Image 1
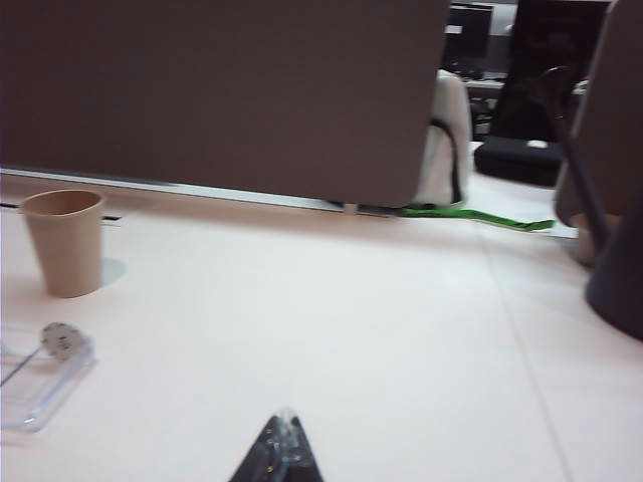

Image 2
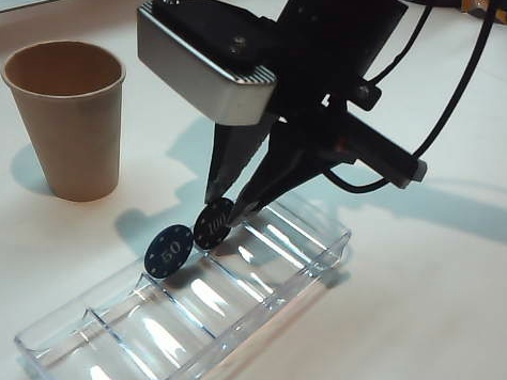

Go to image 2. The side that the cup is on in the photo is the left.
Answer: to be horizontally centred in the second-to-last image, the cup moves right.
